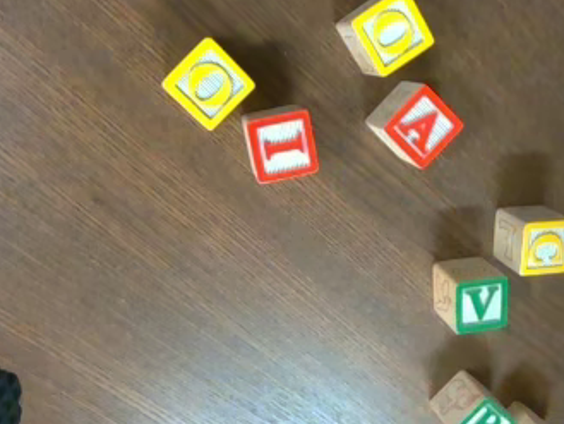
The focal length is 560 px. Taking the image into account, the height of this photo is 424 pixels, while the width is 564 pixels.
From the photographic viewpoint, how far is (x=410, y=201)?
309mm

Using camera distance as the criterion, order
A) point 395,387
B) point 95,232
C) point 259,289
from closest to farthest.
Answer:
point 95,232, point 259,289, point 395,387

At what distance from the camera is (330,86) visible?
0.28 m

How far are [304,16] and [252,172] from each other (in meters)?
0.08

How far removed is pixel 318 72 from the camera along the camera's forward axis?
28.2 centimetres

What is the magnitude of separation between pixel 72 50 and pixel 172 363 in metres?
0.17

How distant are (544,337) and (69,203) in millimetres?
291

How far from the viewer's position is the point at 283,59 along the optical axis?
0.28 m

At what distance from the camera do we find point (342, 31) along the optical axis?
0.27 meters

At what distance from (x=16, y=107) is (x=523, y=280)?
11.63 inches

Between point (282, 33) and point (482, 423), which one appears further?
point (482, 423)

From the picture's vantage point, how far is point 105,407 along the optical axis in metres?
0.32

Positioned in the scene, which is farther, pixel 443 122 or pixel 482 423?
pixel 482 423

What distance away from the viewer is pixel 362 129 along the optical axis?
0.964 ft

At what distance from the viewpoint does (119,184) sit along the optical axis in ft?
0.93

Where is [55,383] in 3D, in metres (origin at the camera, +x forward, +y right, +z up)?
(0.309, -0.124, -0.094)

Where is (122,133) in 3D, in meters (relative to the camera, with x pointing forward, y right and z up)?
(0.277, -0.079, 0.039)

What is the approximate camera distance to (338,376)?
13.11 inches

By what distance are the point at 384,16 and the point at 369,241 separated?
0.400 ft

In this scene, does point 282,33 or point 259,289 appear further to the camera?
point 259,289

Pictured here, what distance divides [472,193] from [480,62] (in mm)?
72

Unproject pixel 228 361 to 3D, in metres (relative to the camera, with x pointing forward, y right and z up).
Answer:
(0.320, -0.030, -0.085)

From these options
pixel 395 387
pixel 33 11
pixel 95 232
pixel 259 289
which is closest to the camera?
pixel 33 11
